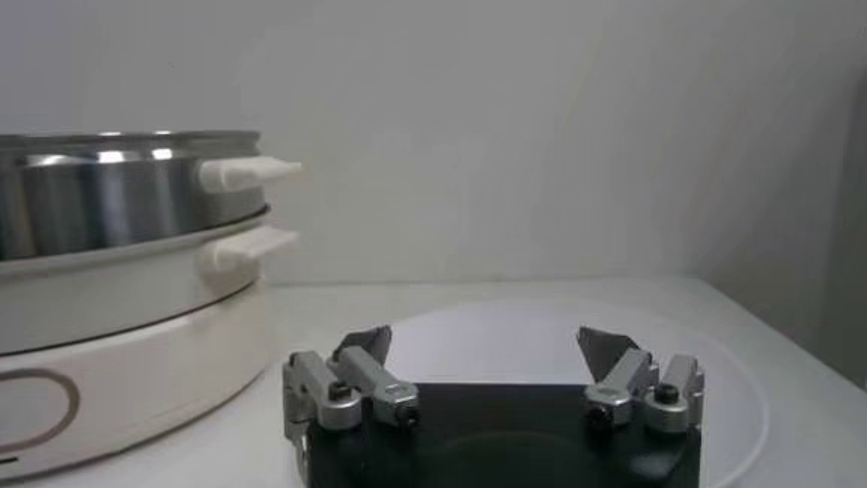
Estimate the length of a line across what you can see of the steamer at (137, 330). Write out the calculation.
True span ~ 20.7 cm
Opposite edges: (137, 134), (137, 443)
Span in the image = 443 - 134 = 309 px
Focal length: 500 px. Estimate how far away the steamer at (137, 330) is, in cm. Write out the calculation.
Distance from the camera = focal length * true span / span in the image = 500 * 20.7 / 309 = 33.5 cm
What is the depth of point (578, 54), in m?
0.632
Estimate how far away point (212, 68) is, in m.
0.682
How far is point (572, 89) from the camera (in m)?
0.642
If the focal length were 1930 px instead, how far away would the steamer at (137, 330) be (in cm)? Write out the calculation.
Distance from the camera = focal length * true span / span in the image = 1930 * 20.7 / 309 = 129.3 cm
